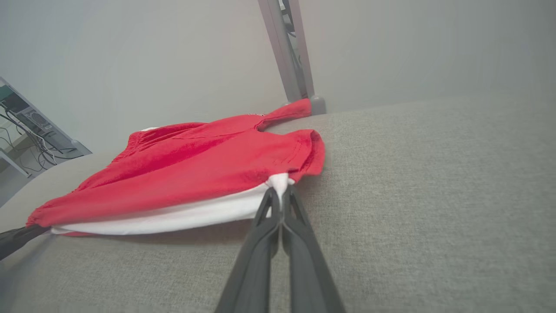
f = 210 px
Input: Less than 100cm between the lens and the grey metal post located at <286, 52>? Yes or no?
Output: yes
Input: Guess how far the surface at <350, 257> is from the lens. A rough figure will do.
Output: It's roughly 15cm from the lens.
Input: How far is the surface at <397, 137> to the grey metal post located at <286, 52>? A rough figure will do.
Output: Roughly 35cm.
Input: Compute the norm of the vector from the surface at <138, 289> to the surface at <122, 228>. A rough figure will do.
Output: roughly 6cm
